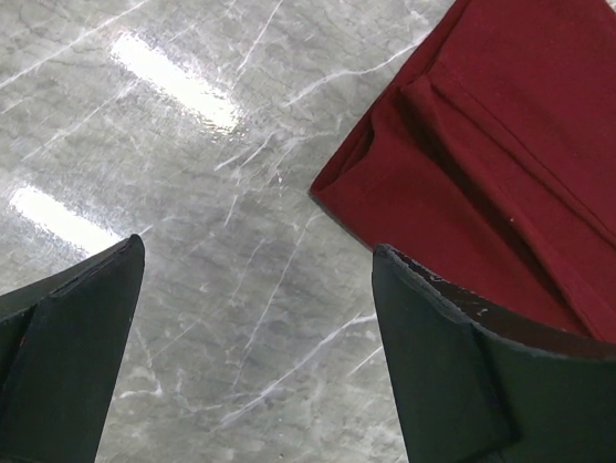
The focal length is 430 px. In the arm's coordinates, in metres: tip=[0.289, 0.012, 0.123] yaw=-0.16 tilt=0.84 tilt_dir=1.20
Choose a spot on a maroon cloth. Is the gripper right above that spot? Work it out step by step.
Maroon cloth: at (486, 166)
Spot straight below the gripper: (221, 217)
Error right in the image ~ 0.175 m
Error up in the image ~ 0.033 m
Image right, in the arm's axes = (cos(yaw), sin(yaw)) = (cos(-0.16), sin(-0.16)) = (0.987, -0.159)
Image up, in the arm's axes = (-sin(yaw), cos(yaw)) = (0.159, 0.987)
Move = error right * image right + error up * image up = 0.175 * (0.987, -0.159) + 0.033 * (0.159, 0.987) = (0.178, 0.005) m
New position = tip + move = (0.289, 0.012) + (0.178, 0.005) = (0.467, 0.017) m
Distance to move = sqrt(0.178**2 + 0.005**2) = 0.178 m
Lined up (within 0.02 m)? 0.178 >= 0.02, so no
